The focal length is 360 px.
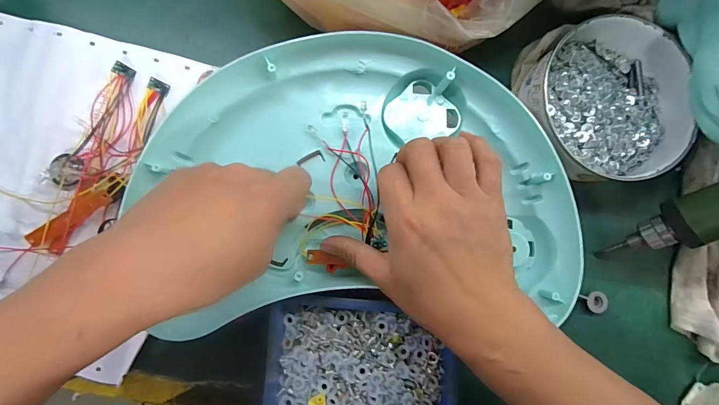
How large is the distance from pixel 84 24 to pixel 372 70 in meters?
0.264

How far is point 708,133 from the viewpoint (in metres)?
0.293

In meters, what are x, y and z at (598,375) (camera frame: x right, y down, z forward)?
(0.146, 0.106, 0.224)

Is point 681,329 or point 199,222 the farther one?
point 681,329

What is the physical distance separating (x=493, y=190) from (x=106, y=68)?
0.331 m

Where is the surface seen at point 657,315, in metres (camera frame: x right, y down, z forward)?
(0.284, 0.107, 0.349)

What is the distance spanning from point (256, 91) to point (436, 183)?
0.526 ft

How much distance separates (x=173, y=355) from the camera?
0.989 ft

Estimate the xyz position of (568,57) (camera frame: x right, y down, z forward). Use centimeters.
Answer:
(18.6, -12.9, 31.9)

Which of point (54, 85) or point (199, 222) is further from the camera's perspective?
point (54, 85)

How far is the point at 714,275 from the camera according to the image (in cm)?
33.9

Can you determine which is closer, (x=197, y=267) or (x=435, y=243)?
(x=197, y=267)

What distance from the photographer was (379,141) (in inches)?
11.87

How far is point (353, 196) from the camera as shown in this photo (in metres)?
0.295

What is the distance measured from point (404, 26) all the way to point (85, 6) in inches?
11.36

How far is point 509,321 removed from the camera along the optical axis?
206mm

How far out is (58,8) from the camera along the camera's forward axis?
1.024 feet

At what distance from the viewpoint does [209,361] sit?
306 millimetres

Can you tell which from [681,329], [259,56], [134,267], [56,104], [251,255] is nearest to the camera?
[134,267]

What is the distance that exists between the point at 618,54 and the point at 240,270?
0.386 meters

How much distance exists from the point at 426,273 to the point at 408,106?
0.503 ft

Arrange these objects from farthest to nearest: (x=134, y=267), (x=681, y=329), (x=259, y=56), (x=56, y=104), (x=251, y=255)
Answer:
(x=681, y=329), (x=56, y=104), (x=259, y=56), (x=251, y=255), (x=134, y=267)

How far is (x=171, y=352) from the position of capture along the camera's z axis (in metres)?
0.302
